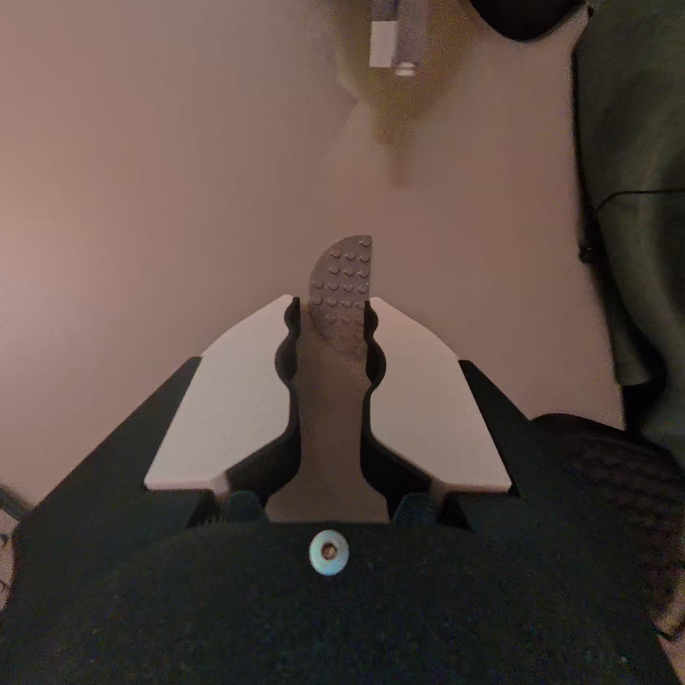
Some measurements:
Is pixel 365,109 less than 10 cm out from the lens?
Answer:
no
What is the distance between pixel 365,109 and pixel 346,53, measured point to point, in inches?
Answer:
1.1 in
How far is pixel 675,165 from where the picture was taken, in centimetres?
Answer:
19.3 cm
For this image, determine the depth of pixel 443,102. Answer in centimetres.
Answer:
18.7 cm
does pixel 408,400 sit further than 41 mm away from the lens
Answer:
yes
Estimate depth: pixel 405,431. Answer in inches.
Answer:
2.9 in
